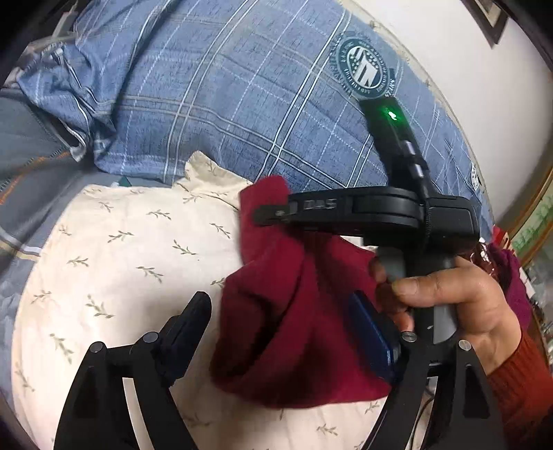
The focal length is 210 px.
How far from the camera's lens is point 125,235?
15.5 cm

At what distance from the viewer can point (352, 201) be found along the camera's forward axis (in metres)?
0.10

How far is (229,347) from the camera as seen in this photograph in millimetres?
130

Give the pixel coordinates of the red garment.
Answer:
(286, 311)

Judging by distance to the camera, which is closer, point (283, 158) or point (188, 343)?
point (188, 343)

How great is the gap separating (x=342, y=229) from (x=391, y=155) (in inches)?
2.31

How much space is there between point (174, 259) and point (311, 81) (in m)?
0.31

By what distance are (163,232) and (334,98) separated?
0.31 metres

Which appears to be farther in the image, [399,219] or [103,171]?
[103,171]

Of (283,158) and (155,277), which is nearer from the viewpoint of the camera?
(155,277)

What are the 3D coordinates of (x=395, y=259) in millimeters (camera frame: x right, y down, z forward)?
(77, 17, 125)

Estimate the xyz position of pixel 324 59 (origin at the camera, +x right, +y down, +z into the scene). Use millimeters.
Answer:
(73, -278, 251)

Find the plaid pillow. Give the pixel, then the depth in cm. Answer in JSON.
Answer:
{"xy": [241, 86], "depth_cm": 23.9}

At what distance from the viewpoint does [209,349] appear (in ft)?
0.42

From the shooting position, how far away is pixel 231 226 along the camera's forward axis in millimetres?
246

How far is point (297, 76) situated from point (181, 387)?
14.80 inches

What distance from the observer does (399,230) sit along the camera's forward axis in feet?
0.31

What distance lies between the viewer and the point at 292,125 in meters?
0.28

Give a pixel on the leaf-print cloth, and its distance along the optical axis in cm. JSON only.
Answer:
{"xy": [121, 262], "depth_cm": 13.6}

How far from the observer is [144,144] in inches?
9.06
